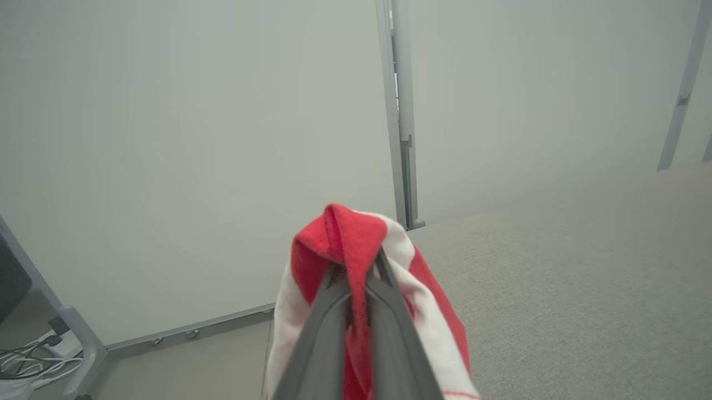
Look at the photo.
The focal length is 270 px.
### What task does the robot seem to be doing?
Picking up or handling a cloth

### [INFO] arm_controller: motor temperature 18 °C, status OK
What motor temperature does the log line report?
18 °C

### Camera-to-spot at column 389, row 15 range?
About 62.2 centimeters.

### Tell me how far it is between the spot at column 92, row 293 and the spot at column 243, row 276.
Around 39.4 centimeters, point to point.

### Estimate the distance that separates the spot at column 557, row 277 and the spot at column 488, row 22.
Approximately 65.9 centimeters.

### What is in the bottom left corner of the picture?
There is a tangle of cables in the bottom left corner.

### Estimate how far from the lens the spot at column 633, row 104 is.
It's roughly 83.3 centimeters from the lens.

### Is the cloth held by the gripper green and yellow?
No, the cloth is red and white.

